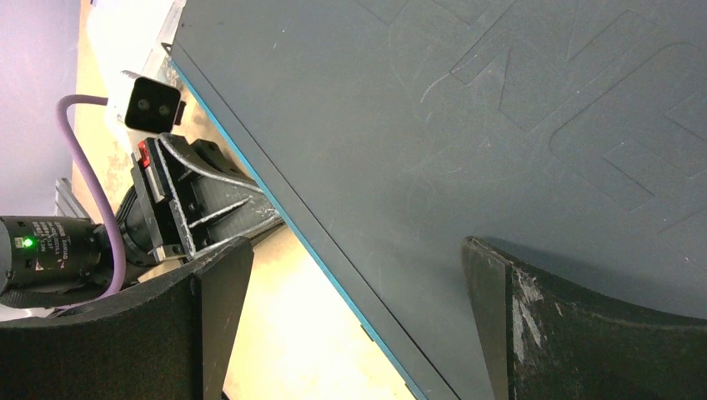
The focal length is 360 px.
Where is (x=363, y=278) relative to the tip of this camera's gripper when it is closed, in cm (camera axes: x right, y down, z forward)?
(0.3, 1.4, 4.9)

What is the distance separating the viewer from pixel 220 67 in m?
0.272

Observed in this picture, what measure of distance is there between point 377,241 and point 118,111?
9.32 inches

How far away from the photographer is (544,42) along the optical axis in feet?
0.466

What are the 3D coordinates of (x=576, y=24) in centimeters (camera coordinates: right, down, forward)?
(8.2, -6.8, 13.5)

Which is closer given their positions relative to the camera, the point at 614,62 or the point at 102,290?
the point at 614,62

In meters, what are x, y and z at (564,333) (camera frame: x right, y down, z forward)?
(0.042, 0.027, 0.075)

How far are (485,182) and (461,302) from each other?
0.055 m

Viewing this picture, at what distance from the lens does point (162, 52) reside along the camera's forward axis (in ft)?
1.120

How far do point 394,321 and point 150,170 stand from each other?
21.0 centimetres

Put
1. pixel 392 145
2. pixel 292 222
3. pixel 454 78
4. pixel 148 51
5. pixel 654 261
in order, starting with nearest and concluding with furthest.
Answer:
pixel 654 261 → pixel 454 78 → pixel 392 145 → pixel 292 222 → pixel 148 51

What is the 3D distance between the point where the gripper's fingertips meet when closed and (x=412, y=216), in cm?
4.7

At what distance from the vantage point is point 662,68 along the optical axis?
0.397ft

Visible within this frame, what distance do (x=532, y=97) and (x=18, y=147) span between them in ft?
2.377

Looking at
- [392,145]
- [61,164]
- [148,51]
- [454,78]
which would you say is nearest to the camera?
[454,78]

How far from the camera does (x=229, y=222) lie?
26.6cm

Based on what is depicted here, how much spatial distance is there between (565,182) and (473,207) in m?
0.038

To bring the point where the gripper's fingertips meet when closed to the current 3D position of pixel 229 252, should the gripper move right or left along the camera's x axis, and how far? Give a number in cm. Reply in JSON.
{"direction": "left", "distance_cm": 4.3}

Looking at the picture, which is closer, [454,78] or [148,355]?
[148,355]

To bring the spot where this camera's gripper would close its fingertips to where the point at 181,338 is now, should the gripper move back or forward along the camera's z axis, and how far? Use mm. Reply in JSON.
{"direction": "back", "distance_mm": 58}

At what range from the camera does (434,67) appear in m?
0.170

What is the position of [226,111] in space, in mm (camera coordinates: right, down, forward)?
(-100, -70, 268)

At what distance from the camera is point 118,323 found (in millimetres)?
67

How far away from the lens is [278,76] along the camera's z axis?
0.234 meters

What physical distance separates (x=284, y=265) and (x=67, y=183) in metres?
0.554

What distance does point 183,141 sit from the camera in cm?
28.4

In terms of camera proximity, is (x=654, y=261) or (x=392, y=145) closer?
(x=654, y=261)
